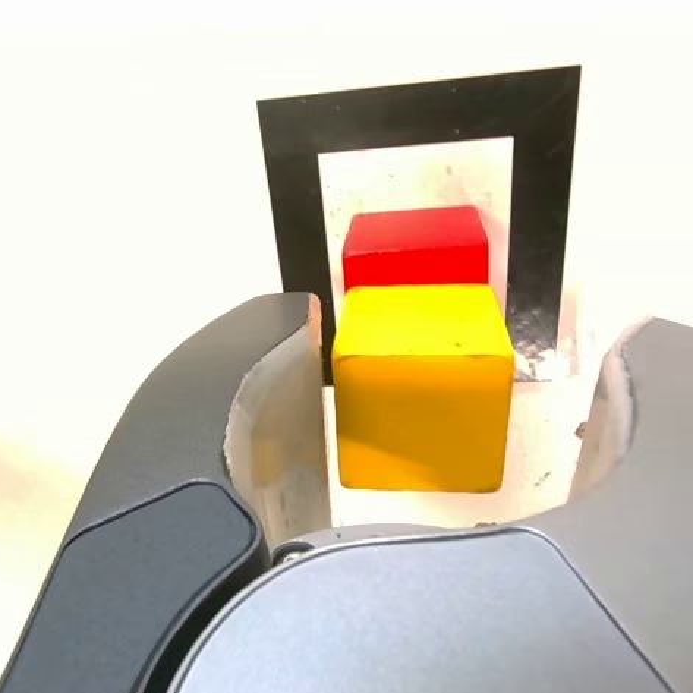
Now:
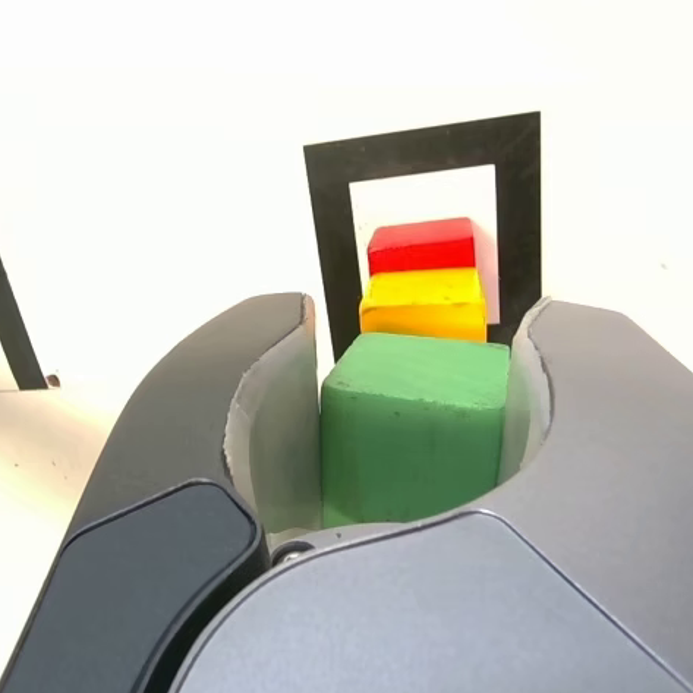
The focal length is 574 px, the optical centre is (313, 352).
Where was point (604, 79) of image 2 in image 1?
[673, 23]
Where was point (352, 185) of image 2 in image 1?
[322, 157]
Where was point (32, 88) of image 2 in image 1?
out of view
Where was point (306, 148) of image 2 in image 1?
[261, 104]
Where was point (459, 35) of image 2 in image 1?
out of view
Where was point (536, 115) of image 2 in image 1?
[576, 70]
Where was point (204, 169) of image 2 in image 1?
[122, 127]
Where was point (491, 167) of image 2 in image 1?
[509, 140]
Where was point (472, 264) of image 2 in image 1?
[484, 280]
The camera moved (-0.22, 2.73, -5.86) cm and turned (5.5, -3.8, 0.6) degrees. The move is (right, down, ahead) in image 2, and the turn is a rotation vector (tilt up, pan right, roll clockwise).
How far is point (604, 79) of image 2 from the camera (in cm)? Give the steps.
In image 1: (673, 23)
Lens distortion: small
Without the rotation = (673, 23) rotated by (-5.5, 3.8, -0.6) degrees = (705, 76)
Shift in x = 705 - 604 = 101 px
Pixels from centre = 705 - 313 = 392 px
Depth = (focal length * move right - pixels from centre * move ahead) / shift = (574 * (-0.22) - 392 * (-5.86)) / 101 = (-126.28 - (-2297.12)) / 101 = 2170.84 / 101 = 21.5 cm
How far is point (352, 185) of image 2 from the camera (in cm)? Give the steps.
In image 1: (322, 157)
Lens distortion: small
Without the rotation = (322, 157) rotated by (-5.5, 3.8, -0.6) degrees = (358, 216)
Shift in y = 216 - 185 = 31 px
Pixels from centre = 216 - 352 = -136 px
Depth = (focal length * move down - pixels from centre * move ahead) / shift = (574 * 2.73 - (-136) * (-5.86)) / 31 = (1567.02 - 796.96) / 31 = 770.06 / 31 = 24.8 cm
